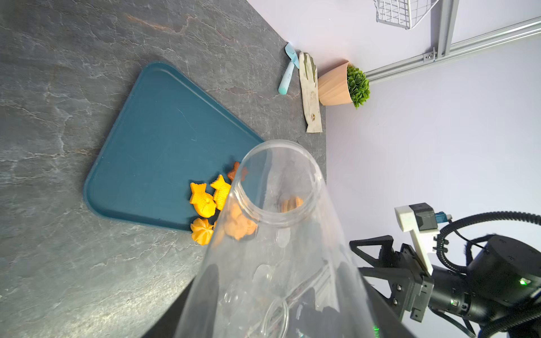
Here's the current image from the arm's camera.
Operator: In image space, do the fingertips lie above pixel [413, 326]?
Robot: yes
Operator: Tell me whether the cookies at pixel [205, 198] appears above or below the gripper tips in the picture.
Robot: above
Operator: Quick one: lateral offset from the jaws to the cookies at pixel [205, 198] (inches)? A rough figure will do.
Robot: 4 inches to the left
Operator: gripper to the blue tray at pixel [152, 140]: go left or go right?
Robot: left
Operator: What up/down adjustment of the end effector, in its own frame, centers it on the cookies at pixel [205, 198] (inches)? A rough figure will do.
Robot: 4 inches down
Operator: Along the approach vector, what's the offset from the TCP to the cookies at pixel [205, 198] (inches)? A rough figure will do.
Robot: ~8 inches
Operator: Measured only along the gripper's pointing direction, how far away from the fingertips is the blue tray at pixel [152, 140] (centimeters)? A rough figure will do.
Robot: ~20 centimeters
